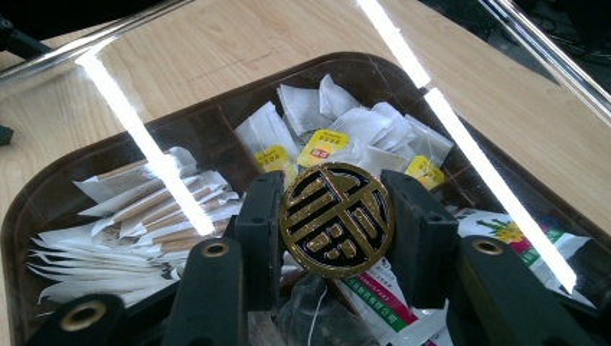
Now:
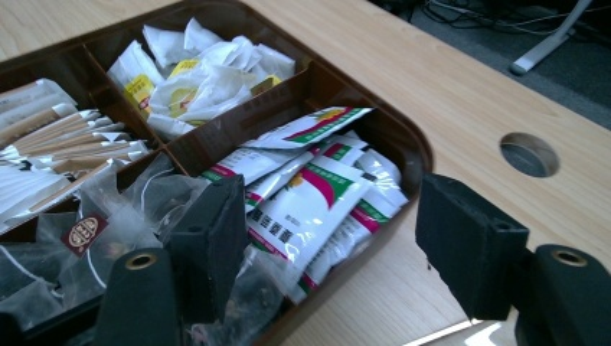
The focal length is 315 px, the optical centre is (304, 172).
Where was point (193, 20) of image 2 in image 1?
[327, 77]
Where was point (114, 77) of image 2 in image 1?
[242, 138]
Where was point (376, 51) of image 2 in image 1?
[519, 117]
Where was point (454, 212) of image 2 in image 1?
on the gripper
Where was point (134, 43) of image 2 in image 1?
[268, 105]
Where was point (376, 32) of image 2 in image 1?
[516, 92]
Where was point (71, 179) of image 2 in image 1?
hidden
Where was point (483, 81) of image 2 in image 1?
out of view
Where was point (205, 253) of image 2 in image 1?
on the gripper
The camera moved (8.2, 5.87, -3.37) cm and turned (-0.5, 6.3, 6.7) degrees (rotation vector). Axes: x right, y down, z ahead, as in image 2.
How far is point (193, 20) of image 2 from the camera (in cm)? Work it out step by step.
Match in image 1: (327, 77)
Lens distortion: small
Corrected for the turn = (327, 77) rotated by (0.5, -6.3, -6.7) degrees = (281, 74)
Parallax in x = 281 - 193 = 88 px
Pixels from centre = 281 - 304 = -23 px
Depth = (focal length * move right - pixels from centre * move ahead) / parallax = (315 * 8.2 - (-23) * (-3.37)) / 88 = (2583 - 77.51) / 88 = 2505.49 / 88 = 28.5 cm
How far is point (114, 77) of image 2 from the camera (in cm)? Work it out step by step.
Match in image 1: (242, 138)
Lens distortion: small
Corrected for the turn = (242, 138) rotated by (0.5, -6.3, -6.7) degrees = (201, 144)
Parallax in x = 201 - 114 = 87 px
Pixels from centre = 201 - 304 = -103 px
Depth = (focal length * move right - pixels from centre * move ahead) / parallax = (315 * 8.2 - (-103) * (-3.37)) / 87 = (2583 - 347.11) / 87 = 2235.89 / 87 = 25.7 cm
